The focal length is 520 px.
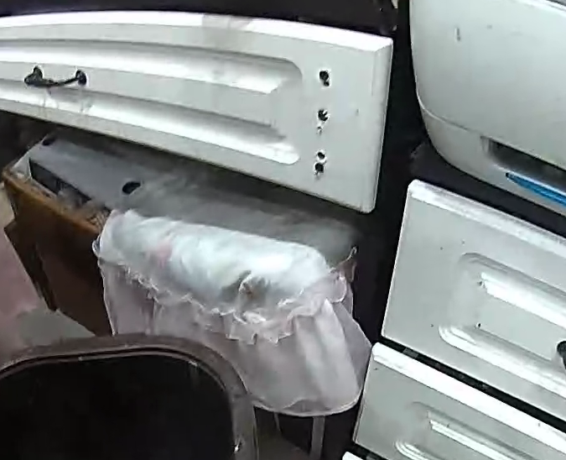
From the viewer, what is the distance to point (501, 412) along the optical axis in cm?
43.1

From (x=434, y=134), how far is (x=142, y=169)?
0.526 meters

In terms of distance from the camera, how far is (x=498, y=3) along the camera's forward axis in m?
0.263

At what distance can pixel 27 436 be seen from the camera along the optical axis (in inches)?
13.47

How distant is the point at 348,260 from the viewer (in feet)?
1.692

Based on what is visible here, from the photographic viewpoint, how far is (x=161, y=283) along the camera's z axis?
1.931ft

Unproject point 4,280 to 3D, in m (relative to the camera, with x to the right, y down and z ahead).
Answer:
(-0.243, 0.034, 0.405)

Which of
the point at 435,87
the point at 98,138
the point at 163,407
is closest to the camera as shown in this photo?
the point at 435,87

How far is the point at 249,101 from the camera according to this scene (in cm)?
43.9

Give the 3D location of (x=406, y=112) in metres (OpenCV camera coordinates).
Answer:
(0.094, -0.094, 0.388)

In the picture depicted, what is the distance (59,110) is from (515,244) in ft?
1.768

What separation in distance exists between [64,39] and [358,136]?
0.369m

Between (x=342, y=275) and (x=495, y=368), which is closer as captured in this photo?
(x=495, y=368)

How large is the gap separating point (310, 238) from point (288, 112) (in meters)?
0.148

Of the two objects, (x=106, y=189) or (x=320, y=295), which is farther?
(x=106, y=189)

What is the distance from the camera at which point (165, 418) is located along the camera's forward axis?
370mm

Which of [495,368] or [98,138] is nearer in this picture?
[495,368]

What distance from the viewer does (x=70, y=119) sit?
59.6cm

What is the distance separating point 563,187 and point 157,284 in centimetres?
44.7

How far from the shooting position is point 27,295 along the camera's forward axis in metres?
0.435

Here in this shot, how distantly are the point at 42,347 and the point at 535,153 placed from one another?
0.363m

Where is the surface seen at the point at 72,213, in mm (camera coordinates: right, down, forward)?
(-325, -36, 760)

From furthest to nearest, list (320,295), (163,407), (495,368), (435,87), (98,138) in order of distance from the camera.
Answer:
(98,138)
(320,295)
(495,368)
(163,407)
(435,87)
